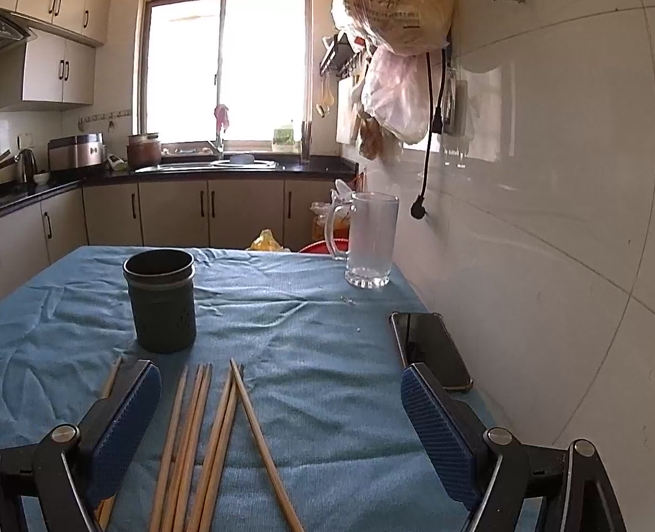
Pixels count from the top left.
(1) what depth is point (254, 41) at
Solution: 6 ft
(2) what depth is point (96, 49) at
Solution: 5 ft
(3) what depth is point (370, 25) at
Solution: 2 ft
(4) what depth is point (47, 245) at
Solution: 4 ft
